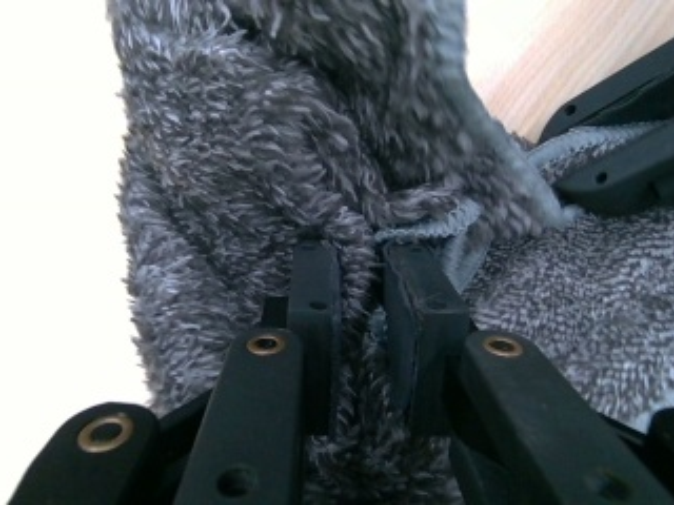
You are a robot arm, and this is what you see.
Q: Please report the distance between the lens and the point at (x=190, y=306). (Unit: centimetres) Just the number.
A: 9.9
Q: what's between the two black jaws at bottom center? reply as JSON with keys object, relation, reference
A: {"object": "grey towel", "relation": "between", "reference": "two black gripper jaws"}
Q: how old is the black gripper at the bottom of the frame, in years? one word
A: Unknown
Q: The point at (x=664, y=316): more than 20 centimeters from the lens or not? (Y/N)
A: N.
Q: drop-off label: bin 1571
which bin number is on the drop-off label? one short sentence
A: The drop-off label says bin 1571.
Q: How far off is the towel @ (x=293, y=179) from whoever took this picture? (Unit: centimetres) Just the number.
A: 9.6
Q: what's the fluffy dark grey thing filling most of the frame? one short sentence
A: It looks like a plush grey towel or cloth.
